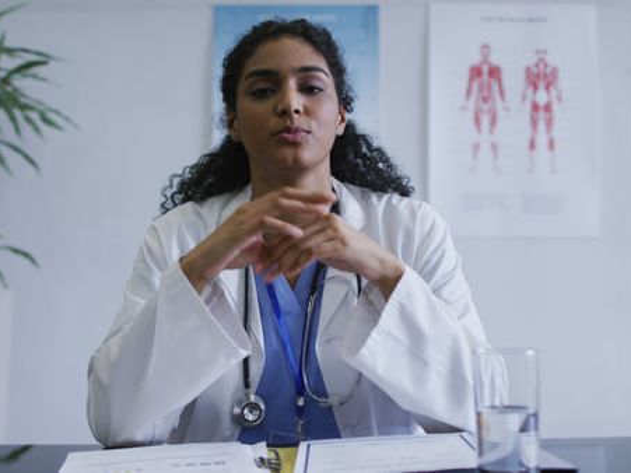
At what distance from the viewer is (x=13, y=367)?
275 centimetres

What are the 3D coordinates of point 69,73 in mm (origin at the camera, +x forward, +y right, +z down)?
(2783, -875, -579)

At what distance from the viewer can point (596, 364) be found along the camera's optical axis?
9.10 feet

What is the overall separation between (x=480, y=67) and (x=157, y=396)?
2023mm

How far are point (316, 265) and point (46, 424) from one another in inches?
68.4

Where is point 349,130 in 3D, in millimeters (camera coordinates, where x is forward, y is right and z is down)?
(1707, 73, -229)

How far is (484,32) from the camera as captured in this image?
2.81m

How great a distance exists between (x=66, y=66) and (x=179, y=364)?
6.31 feet

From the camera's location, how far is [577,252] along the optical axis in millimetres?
2783

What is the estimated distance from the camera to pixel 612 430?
2.77 meters

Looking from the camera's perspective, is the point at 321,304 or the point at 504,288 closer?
the point at 321,304

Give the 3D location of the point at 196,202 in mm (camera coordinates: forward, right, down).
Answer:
(1584, -240, -69)

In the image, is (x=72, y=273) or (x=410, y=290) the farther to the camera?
(x=72, y=273)

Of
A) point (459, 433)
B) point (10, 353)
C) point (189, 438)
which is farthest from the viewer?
point (10, 353)

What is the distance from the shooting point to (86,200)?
2769 millimetres

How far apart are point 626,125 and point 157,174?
5.47 ft

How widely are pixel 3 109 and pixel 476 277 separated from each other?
1731 mm

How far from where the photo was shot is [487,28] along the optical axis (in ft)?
9.24

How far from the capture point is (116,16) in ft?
9.17

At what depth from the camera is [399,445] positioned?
0.93 m

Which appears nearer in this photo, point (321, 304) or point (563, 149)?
point (321, 304)

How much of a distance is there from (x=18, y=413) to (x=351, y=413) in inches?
71.7

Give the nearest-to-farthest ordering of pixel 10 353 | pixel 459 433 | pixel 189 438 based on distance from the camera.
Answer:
pixel 459 433 < pixel 189 438 < pixel 10 353
